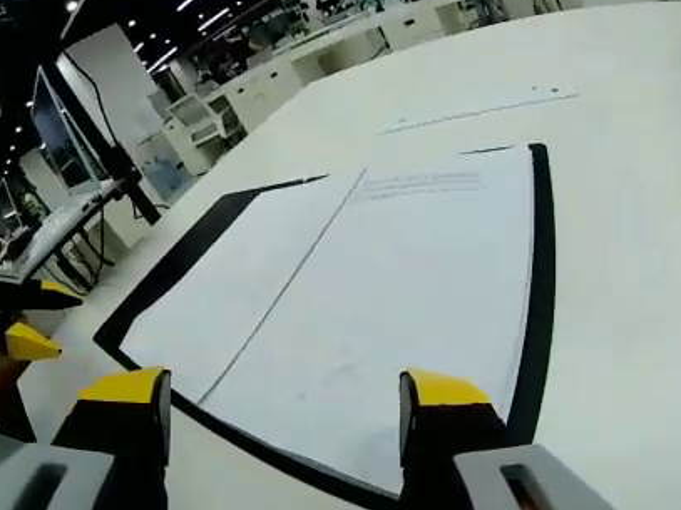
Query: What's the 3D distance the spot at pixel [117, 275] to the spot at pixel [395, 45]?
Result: Straight-line distance, the spot at pixel [117, 275] to the spot at pixel [395, 45]: 221.4 cm.
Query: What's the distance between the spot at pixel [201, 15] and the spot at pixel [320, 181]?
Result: The 3D distance between the spot at pixel [201, 15] and the spot at pixel [320, 181] comes to 584.3 cm.
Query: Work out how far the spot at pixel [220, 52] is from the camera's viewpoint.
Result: The distance between the lens and the spot at pixel [220, 52] is 436.5 cm.
